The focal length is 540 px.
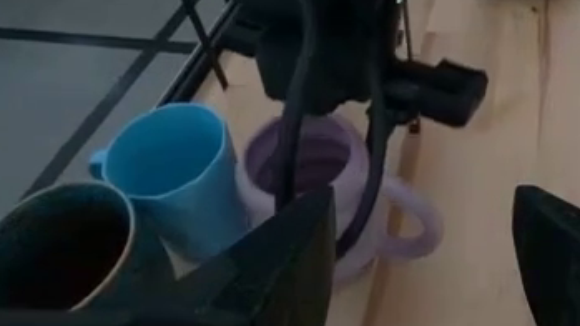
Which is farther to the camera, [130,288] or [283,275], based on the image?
[130,288]

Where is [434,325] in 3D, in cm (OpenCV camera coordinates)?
(11.2, 12.5, 41.2)

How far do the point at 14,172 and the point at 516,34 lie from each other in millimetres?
1878

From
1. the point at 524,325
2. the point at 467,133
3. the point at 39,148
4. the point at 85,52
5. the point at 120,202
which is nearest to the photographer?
the point at 120,202

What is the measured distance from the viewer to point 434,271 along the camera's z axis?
43.9 centimetres

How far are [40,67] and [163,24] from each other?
52.6cm

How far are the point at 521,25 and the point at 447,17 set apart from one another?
9.2cm

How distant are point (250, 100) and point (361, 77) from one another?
278 millimetres

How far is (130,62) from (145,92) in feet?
0.737

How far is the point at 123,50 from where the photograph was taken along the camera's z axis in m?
2.388

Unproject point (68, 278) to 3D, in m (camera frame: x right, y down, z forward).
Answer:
(-0.143, 0.075, 0.392)

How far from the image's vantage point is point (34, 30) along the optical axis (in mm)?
2641

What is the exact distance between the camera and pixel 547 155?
48.2 centimetres

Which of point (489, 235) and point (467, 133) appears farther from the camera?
point (467, 133)

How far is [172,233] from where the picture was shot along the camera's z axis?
0.405 meters

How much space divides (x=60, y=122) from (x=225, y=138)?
6.376 ft

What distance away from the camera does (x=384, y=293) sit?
0.438 m

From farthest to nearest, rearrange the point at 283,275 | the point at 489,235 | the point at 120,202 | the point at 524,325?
the point at 489,235 → the point at 524,325 → the point at 120,202 → the point at 283,275

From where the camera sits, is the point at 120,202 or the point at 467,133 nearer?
the point at 120,202

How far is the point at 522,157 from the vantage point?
488 mm

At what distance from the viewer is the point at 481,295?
416mm

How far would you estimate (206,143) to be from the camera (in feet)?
1.410

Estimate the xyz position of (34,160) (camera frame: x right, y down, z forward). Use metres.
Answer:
(-0.876, -0.015, 2.051)
